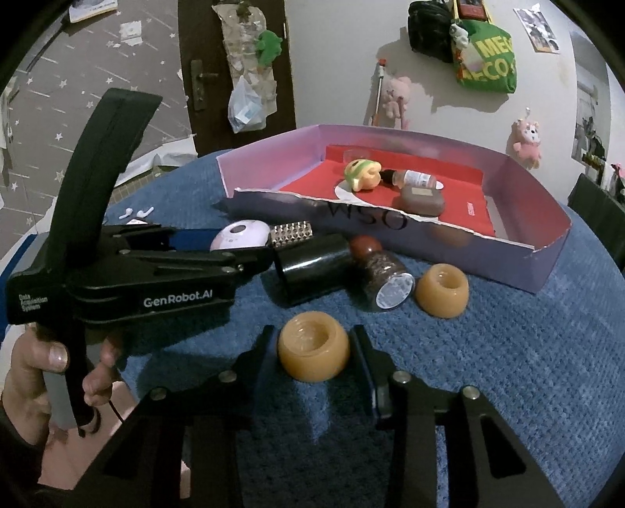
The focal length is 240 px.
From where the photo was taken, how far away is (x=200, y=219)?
257mm

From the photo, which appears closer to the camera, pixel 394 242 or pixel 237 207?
pixel 394 242

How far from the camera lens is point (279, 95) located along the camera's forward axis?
1169 mm

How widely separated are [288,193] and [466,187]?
260 millimetres

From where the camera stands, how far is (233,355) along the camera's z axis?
0.124 metres

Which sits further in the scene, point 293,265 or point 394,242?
point 394,242

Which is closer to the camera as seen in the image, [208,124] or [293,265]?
[293,265]

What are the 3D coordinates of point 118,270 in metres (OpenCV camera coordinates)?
(-0.082, 0.000, 0.077)

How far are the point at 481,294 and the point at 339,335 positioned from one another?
11.3cm

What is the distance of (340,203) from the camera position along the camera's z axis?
0.541 feet

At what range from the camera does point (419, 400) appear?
0.061 m

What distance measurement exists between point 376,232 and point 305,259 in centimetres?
7.0

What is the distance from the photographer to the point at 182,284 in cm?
9.2

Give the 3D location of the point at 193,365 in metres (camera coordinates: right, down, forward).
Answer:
(-0.069, 0.055, 0.119)

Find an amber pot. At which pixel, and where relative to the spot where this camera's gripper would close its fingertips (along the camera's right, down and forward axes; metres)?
[313, 346], offset (-0.001, 0.000, -0.017)

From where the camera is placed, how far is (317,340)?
113mm

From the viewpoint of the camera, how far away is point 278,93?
115.3cm

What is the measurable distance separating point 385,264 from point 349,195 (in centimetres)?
15.4
